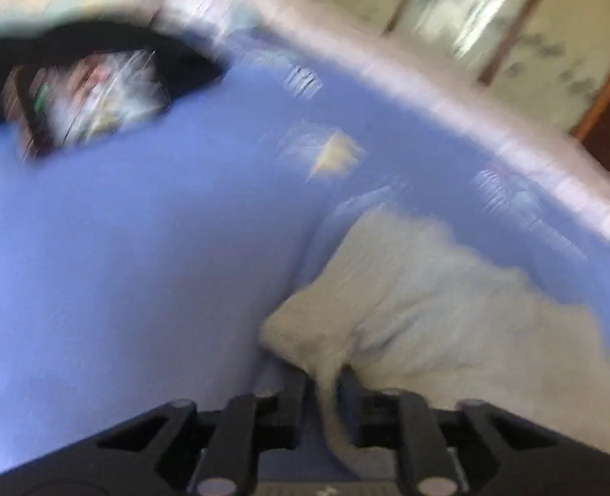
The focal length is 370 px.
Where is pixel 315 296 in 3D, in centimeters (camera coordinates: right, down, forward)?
(0.5, 2.5, 19.2)

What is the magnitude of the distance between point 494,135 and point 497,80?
1462 mm

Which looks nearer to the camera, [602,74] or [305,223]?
[305,223]

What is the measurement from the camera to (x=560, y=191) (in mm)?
777

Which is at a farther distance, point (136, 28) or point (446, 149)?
point (446, 149)

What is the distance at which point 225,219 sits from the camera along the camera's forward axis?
235 mm

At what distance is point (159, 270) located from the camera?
18.1cm

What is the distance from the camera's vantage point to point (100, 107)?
26.2cm

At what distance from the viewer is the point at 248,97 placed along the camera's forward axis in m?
0.430

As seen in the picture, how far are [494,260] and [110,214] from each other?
35.4 cm

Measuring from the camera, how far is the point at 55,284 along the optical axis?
148mm

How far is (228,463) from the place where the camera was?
63 millimetres

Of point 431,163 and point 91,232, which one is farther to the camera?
point 431,163

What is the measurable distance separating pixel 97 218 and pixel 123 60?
0.195 metres

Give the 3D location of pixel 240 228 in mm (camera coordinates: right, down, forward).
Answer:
(-41, -13, 234)

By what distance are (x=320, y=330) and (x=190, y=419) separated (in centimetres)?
9.6

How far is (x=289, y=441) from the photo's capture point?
0.292 feet
